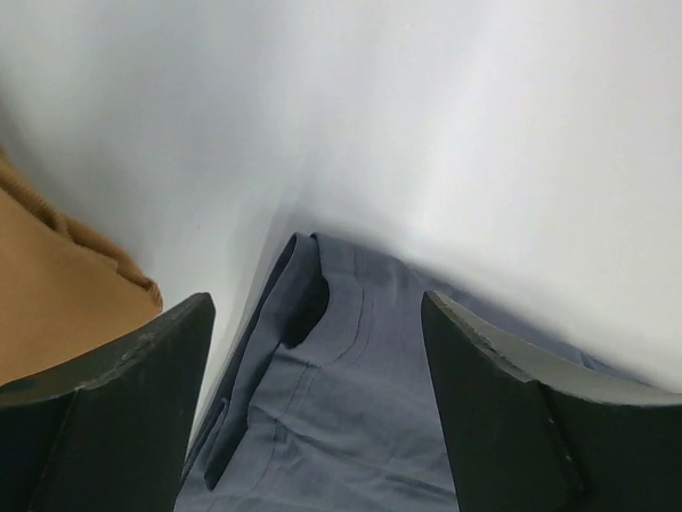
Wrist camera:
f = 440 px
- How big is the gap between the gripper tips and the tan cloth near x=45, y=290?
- I'd put it at 3.6 inches.
